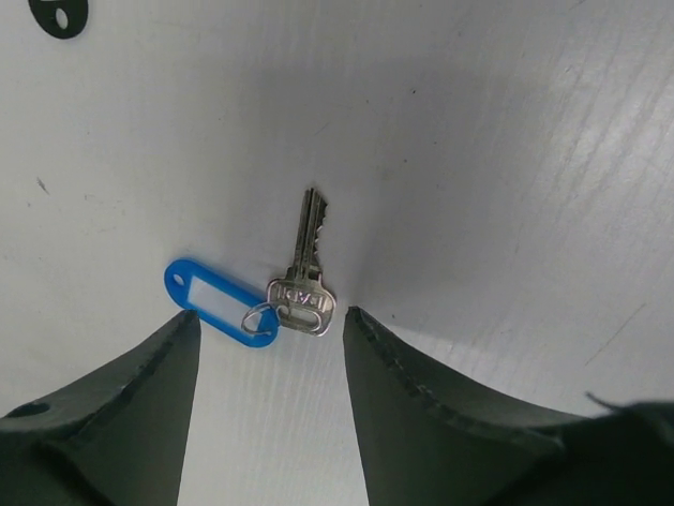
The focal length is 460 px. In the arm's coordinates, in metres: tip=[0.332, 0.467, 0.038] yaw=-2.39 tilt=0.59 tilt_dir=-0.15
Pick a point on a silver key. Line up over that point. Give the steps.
Silver key: at (304, 280)
Going straight down, the gripper lands at: (287, 296)
Error right in the picture ≈ 0.006 m
Error up in the picture ≈ 0.008 m
Picture right, in the arm's axes = (cos(yaw), sin(yaw)) = (cos(-2.39), sin(-2.39)) = (-0.731, -0.683)
Picture up, in the arm's axes = (-sin(yaw), cos(yaw)) = (0.683, -0.731)
Move = error right × picture right + error up × picture up = 0.006 × (-0.731, -0.683) + 0.008 × (0.683, -0.731) = (0.001, -0.010) m
Target = tip + move = (0.332, 0.467) + (0.001, -0.010) = (0.333, 0.457) m
Length of the move = √(0.001² + (-0.010)²) = 0.010 m
Lined up already (within 0.02 m)? 0.010 < 0.02, so yes
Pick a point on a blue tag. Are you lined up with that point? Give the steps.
Blue tag: at (211, 300)
Going straight down, the gripper lands at: (287, 296)
Error right in the picture ≈ -0.030 m
Error up in the picture ≈ -0.007 m
Picture right, in the arm's axes = (cos(yaw), sin(yaw)) = (cos(-2.39), sin(-2.39)) = (-0.731, -0.683)
Picture up, in the arm's axes = (-sin(yaw), cos(yaw)) = (0.683, -0.731)
Move = error right × picture right + error up × picture up = -0.030 × (-0.731, -0.683) + (-0.007) × (0.683, -0.731) = (0.017, 0.026) m
Target = tip + move = (0.332, 0.467) + (0.017, 0.026) = (0.349, 0.493) m
Length of the move = √(0.017² + 0.026²) = 0.031 m
Lined up (within 0.02 m)? 0.031 ≥ 0.02, so no
